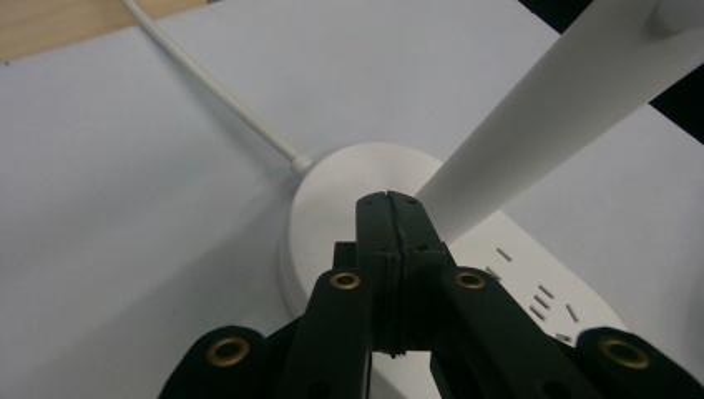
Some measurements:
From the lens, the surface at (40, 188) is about 143 mm away.
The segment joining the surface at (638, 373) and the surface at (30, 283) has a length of 172 mm.
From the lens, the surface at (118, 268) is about 137 mm away.
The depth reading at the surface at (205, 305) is 141 mm.
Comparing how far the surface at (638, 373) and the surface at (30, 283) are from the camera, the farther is the surface at (30, 283).
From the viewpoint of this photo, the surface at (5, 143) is 147 mm away.
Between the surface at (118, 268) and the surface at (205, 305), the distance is 35 mm.
